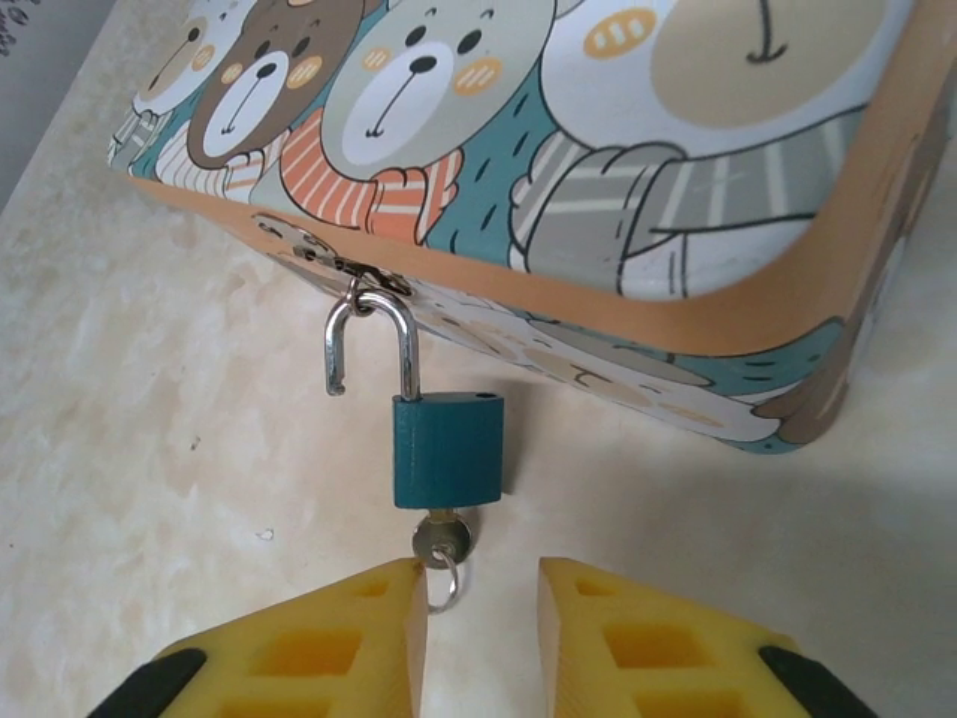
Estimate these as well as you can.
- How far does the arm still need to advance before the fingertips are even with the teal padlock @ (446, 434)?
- 3.8 cm or so.
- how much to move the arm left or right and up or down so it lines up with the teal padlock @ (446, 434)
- Roughly 0.7 cm to the left and 0.5 cm up.
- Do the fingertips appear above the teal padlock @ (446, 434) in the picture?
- No.
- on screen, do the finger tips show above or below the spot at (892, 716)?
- In the image, the finger tips are above the spot at (892, 716).
